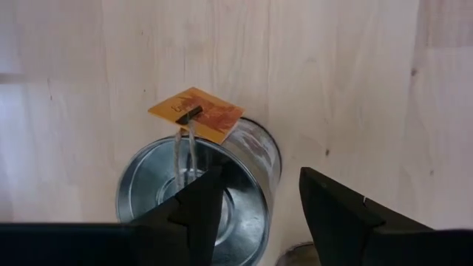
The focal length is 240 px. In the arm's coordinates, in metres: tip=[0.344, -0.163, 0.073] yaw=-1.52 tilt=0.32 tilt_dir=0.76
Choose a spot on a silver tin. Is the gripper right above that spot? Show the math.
Silver tin: at (248, 148)
Going straight down, the gripper lands at: (260, 177)
Gap right in the image ≈ -0.008 m
Gap up in the image ≈ 0.010 m
Image right, in the arm's axes = (cos(yaw), sin(yaw)) = (cos(-1.52), sin(-1.52)) = (0.051, -0.999)
Image up, in the arm's axes = (-sin(yaw), cos(yaw)) = (0.999, 0.051)
Move = gap right × image right + gap up × image up = -0.008 × (0.051, -0.999) + 0.010 × (0.999, 0.051) = (0.010, 0.009) m
Target = tip + move = (0.344, -0.163) + (0.010, 0.009) = (0.354, -0.154) m
Length of the move = √(0.010² + 0.009²) = 0.013 m
Lined up (within 0.02 m)? 0.013 < 0.02, so yes
